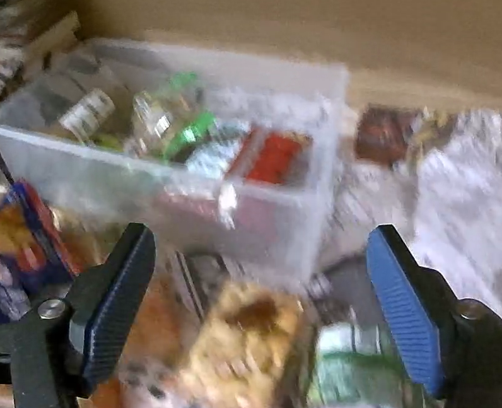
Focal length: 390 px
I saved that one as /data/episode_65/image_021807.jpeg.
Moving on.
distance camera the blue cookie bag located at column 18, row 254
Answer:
174 millimeters
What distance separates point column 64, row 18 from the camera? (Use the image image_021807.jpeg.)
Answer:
339 millimeters
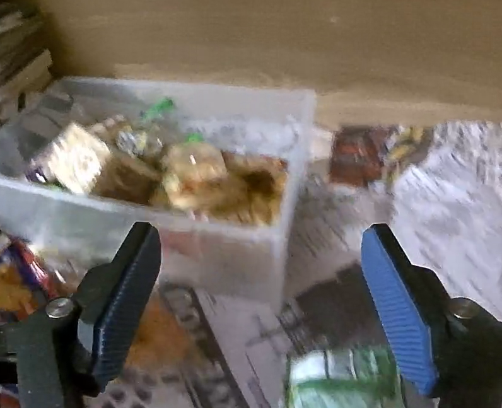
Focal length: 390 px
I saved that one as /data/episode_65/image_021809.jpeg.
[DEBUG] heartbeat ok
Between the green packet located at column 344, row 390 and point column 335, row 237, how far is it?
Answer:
129 millimeters
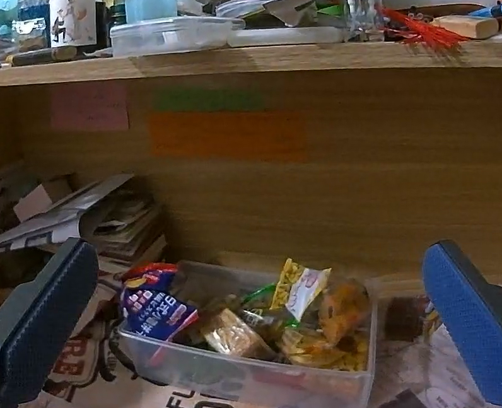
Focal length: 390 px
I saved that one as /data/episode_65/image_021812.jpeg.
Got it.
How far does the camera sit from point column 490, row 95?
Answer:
372 millimeters
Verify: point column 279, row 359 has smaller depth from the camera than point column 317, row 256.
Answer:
Yes
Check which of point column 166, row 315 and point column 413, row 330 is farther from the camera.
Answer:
Point column 413, row 330
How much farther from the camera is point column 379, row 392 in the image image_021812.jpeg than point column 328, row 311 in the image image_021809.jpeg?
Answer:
120 millimeters
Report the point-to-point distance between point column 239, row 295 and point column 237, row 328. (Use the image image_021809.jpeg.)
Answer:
23 millimeters
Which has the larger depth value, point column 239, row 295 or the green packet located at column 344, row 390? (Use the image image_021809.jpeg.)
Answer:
Point column 239, row 295
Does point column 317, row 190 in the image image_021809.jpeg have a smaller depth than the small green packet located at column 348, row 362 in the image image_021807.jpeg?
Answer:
No
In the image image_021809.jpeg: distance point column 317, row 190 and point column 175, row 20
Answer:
208 millimeters
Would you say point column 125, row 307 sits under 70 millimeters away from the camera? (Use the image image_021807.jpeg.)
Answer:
No
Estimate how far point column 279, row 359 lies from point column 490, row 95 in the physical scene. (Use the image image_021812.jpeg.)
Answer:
368 millimeters
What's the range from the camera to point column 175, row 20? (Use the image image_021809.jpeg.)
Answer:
337 millimeters
